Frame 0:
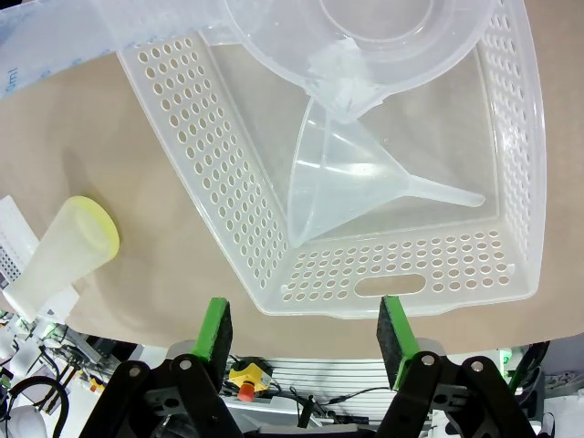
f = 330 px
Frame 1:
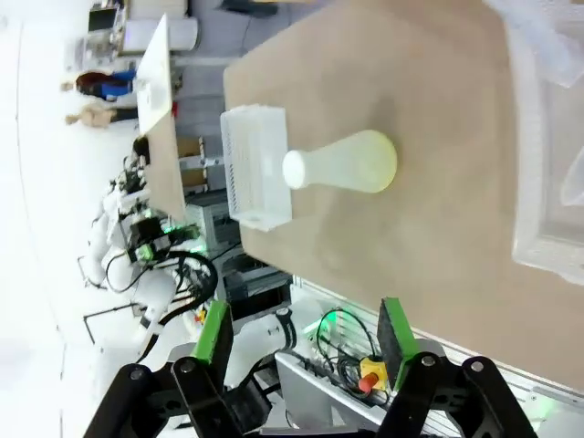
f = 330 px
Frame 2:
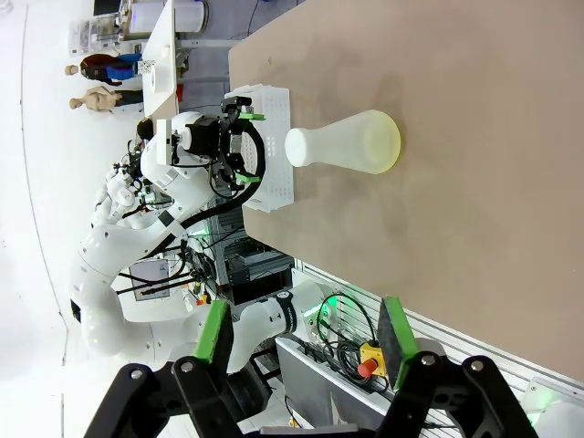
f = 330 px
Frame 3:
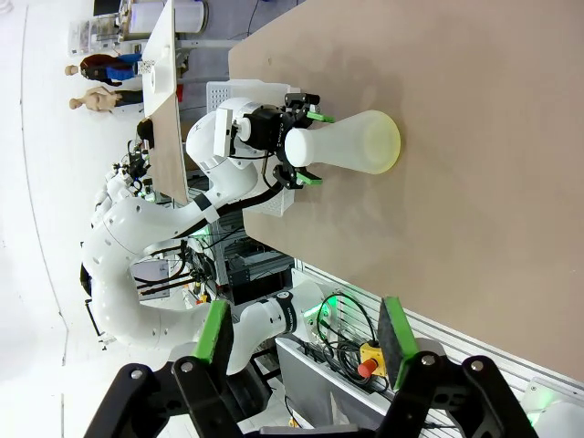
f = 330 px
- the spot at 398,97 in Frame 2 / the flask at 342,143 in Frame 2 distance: 14 centimetres
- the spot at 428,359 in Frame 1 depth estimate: 10 centimetres
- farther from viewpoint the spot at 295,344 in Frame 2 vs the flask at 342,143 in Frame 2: The spot at 295,344 in Frame 2
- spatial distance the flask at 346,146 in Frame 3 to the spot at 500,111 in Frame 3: 21 centimetres
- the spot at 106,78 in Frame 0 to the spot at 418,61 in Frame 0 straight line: 28 centimetres
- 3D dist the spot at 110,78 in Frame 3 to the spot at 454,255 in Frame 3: 436 centimetres
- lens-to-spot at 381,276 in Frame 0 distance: 25 centimetres
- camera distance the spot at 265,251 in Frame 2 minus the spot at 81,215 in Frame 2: -161 centimetres
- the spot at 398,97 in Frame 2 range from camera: 47 centimetres
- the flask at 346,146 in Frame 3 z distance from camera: 43 centimetres
